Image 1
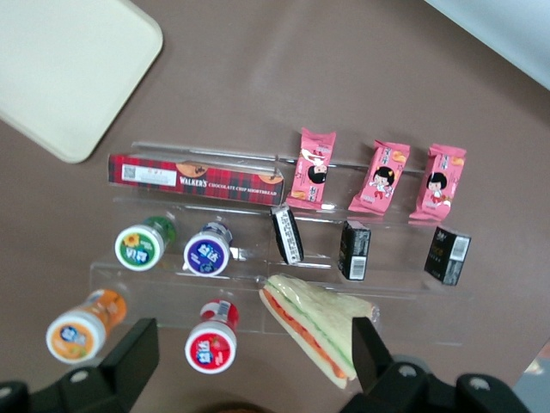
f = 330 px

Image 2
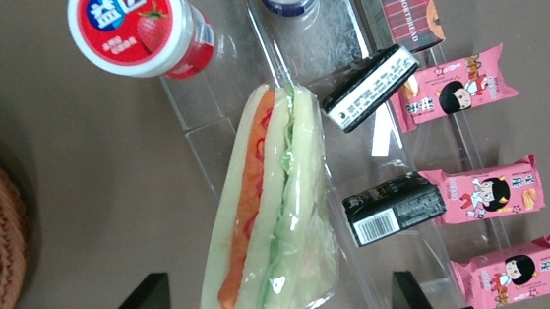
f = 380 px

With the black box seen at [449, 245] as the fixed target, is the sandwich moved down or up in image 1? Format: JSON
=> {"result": "up"}
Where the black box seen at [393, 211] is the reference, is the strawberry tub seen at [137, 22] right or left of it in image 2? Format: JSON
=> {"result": "left"}
